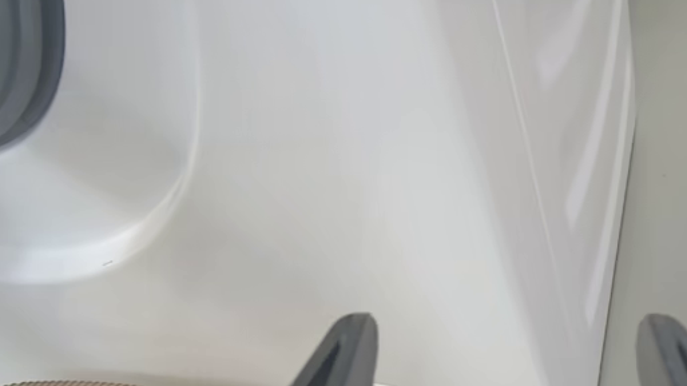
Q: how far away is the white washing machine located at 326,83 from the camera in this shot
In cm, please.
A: Its depth is about 21.8 centimetres.
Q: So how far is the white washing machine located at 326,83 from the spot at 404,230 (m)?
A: 0.067 metres or so.
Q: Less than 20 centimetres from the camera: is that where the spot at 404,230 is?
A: No.
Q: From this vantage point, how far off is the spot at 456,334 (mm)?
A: About 293 millimetres from the camera.
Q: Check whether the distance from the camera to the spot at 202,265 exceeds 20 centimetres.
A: Yes.
